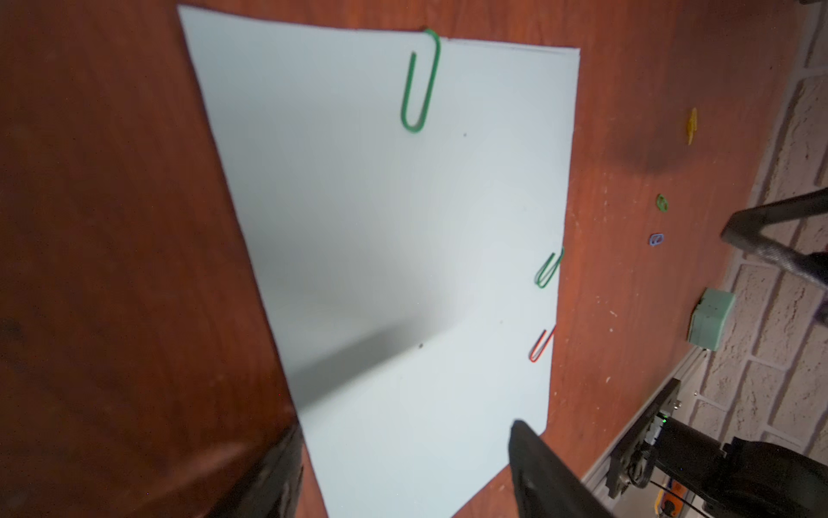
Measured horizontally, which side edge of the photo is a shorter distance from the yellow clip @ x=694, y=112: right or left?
right
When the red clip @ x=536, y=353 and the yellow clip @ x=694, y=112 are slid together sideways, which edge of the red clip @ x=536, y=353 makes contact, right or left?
right
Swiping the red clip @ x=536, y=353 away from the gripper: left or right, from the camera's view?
right
